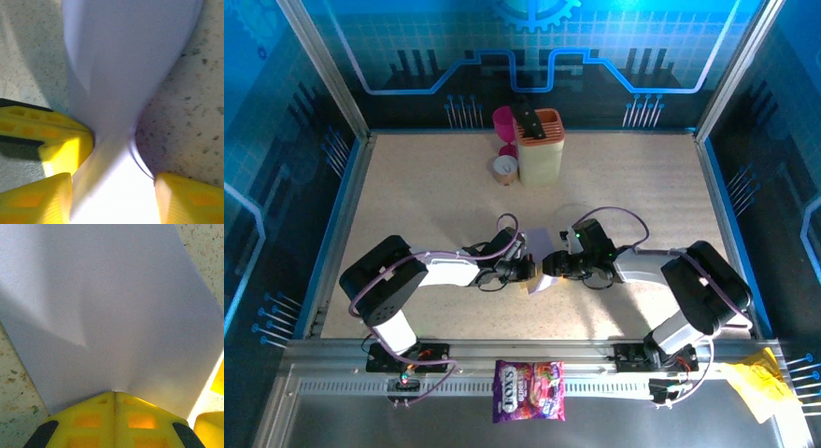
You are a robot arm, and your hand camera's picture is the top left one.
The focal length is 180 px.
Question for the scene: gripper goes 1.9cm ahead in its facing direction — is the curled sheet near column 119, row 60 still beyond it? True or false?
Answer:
True.
